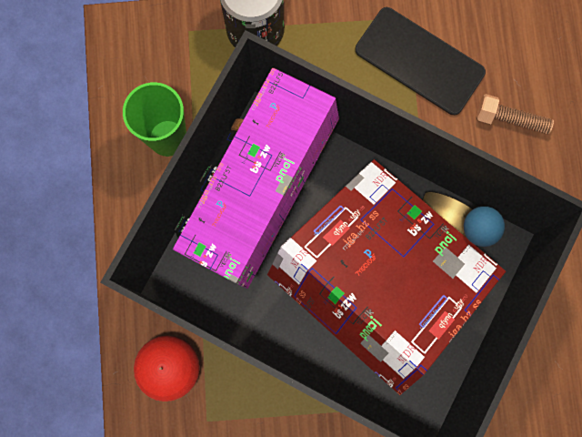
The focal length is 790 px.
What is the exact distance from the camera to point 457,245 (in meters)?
0.839

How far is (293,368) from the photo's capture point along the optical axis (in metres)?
0.933

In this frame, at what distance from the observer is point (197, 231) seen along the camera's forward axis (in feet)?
2.545

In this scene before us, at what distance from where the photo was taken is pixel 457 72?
0.992m

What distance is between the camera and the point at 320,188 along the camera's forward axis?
38.24 inches

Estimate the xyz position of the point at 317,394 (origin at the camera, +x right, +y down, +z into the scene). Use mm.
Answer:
(26, 170, 765)

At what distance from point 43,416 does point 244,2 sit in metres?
1.109

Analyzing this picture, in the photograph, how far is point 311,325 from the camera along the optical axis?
0.942 meters

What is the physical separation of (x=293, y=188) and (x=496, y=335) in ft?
0.956

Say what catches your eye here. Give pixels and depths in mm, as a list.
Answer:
- box (259, 178): 778 mm
- bolt (511, 116): 969 mm
- cup (155, 116): 966 mm

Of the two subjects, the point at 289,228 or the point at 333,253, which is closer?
the point at 333,253

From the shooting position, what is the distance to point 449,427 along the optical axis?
0.879 meters

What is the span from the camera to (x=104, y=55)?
3.300ft

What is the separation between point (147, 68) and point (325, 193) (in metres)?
0.276

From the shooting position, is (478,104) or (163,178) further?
(478,104)

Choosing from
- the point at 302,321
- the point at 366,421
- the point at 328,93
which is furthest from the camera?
the point at 302,321

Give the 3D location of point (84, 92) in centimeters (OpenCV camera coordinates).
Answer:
(-46.5, -28.3, 178.4)

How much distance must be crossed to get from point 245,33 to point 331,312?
304mm
